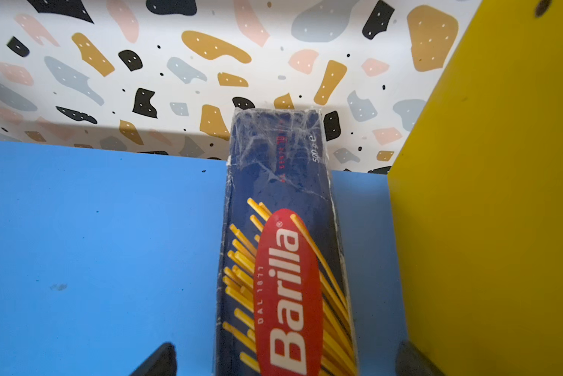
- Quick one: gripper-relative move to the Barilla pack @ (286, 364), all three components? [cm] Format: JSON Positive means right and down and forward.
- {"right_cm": 0.1, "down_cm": 1.3, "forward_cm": 0.5}
